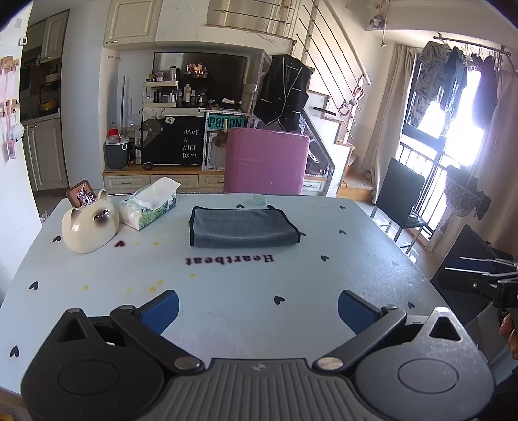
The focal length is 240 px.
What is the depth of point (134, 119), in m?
2.12
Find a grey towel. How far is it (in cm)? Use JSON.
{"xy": [214, 228], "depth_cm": 66.3}
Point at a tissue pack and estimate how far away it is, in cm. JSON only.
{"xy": [150, 202], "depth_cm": 63.6}
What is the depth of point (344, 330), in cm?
46.6
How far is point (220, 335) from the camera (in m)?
0.42
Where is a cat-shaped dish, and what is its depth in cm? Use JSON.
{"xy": [90, 225], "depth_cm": 48.7}
